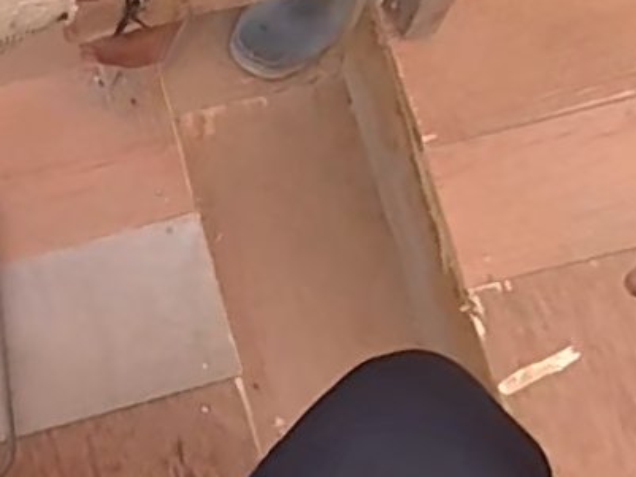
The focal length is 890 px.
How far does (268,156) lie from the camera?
1003mm

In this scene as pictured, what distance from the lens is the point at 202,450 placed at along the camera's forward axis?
740mm

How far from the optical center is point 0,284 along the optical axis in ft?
2.38

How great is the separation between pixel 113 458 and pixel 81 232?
19.1cm

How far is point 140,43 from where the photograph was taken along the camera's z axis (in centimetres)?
59.5

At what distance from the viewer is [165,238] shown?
75.7 centimetres

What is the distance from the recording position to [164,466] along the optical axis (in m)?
0.73

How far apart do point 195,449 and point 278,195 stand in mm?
346

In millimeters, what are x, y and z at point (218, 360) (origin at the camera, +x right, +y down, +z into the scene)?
(-88, 102, 751)

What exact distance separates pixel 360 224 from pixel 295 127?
0.13 metres

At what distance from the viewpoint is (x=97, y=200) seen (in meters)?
0.75

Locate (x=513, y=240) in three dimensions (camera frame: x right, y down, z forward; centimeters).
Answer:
(15.7, 0.0, 78.6)

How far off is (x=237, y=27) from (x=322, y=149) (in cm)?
16.8

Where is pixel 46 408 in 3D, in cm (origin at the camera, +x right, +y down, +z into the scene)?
(-22.8, 14.2, 72.1)

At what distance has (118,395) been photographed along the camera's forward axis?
2.409ft

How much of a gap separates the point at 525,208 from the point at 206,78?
391 mm

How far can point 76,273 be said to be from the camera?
0.74 meters
